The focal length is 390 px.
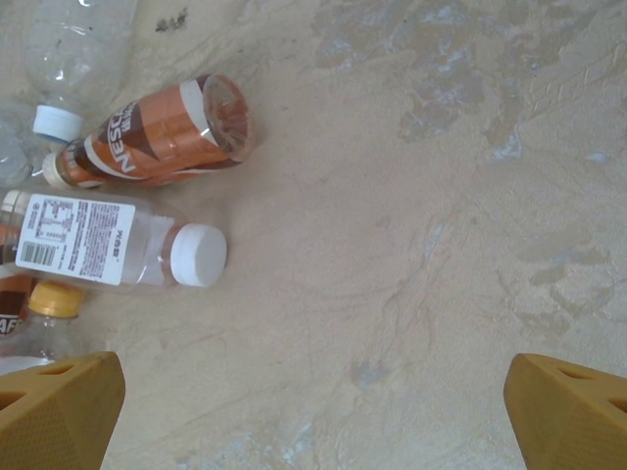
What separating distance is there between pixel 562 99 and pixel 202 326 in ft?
0.889

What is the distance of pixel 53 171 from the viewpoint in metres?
0.284

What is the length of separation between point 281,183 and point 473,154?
0.125m

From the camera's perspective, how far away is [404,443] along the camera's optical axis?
0.223 m

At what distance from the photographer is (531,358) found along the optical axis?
85 mm

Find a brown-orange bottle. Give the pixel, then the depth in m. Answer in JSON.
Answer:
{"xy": [157, 132], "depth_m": 0.228}

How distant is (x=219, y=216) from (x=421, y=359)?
165 millimetres

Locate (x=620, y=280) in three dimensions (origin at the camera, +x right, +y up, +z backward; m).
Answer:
(0.167, -0.026, -0.207)

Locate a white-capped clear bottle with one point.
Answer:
[109, 245]

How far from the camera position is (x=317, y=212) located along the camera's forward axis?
25.8 centimetres

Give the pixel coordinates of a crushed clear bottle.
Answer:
(73, 50)

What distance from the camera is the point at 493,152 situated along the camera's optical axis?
234mm

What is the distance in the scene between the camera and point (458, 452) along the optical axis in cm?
21.5

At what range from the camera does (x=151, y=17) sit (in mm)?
323

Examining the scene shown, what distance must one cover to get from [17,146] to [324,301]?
9.93 inches

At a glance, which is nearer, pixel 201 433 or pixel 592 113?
pixel 592 113

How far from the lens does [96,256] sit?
0.251 metres

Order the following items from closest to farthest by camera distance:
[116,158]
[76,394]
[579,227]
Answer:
[76,394] < [579,227] < [116,158]

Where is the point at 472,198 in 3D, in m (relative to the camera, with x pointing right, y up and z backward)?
(0.098, 0.021, -0.233)

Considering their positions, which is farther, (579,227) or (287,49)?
(287,49)
